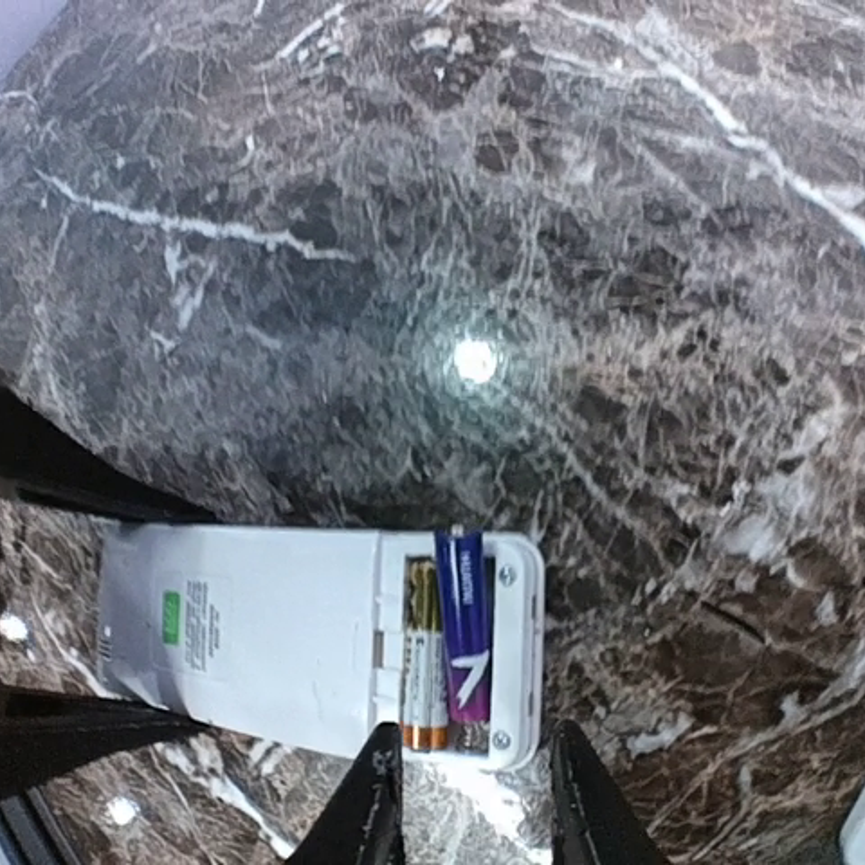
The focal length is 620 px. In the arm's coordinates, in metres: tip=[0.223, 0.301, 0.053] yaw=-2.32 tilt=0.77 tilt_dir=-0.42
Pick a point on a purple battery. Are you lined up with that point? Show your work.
Purple battery: pixel (456, 550)
Where the gripper would land if lowered straight down: (518, 717)
Offset right in the image ≈ -0.011 m
Offset up in the image ≈ 0.036 m
Image right, in the arm's axes = (cos(yaw), sin(yaw)) = (cos(-2.32), sin(-2.32)) = (-0.681, -0.732)
Image up, in the arm's axes = (-sin(yaw), cos(yaw)) = (0.732, -0.681)
Move = offset right * image right + offset up * image up = -0.011 * (-0.681, -0.732) + 0.036 * (0.732, -0.681) = (0.034, -0.016) m
Target = tip + move = (0.223, 0.301) + (0.034, -0.016) = (0.257, 0.285) m
Length of the move = sqrt(0.034^2 + (-0.016)^2) = 0.038 m
Lined up (within 0.02 m)? 0.038 >= 0.02, so no
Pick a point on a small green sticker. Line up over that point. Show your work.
Small green sticker: pixel (172, 602)
Where the gripper would land if lowered straight down: (518, 717)
Offset right in the image ≈ -0.097 m
Offset up in the image ≈ 0.022 m
Image right, in the arm's axes = (cos(yaw), sin(yaw)) = (cos(-2.32), sin(-2.32)) = (-0.681, -0.732)
Image up, in the arm's axes = (-sin(yaw), cos(yaw)) = (0.732, -0.681)
Move = offset right * image right + offset up * image up = -0.097 * (-0.681, -0.732) + 0.022 * (0.732, -0.681) = (0.082, 0.056) m
Target = tip + move = (0.223, 0.301) + (0.082, 0.056) = (0.305, 0.357) m
Length of the move = sqrt(0.082^2 + 0.056^2) = 0.099 m
Lined up to begin with (within 0.02 m)? 0.099 >= 0.02, so no
